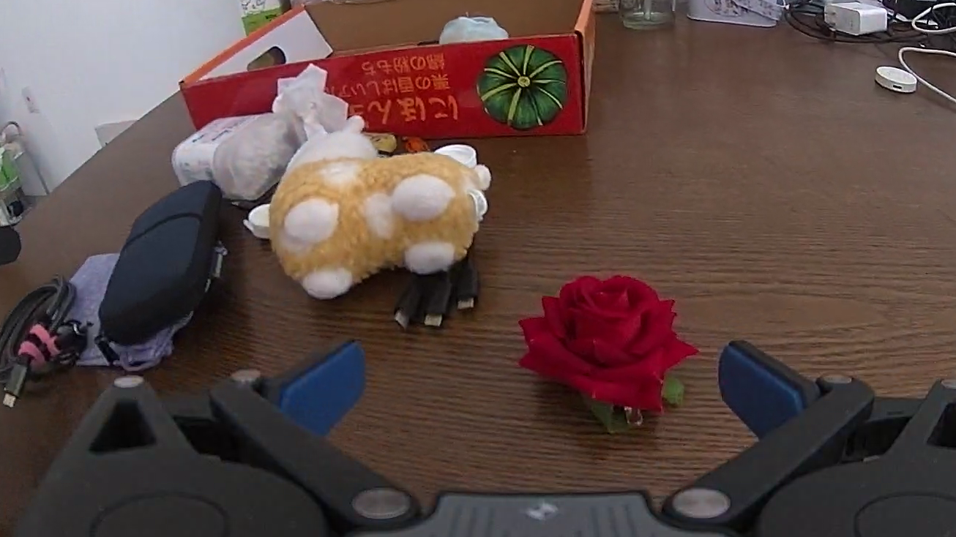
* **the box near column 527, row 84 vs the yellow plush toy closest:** the yellow plush toy
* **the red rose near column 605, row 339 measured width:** 5.2 cm
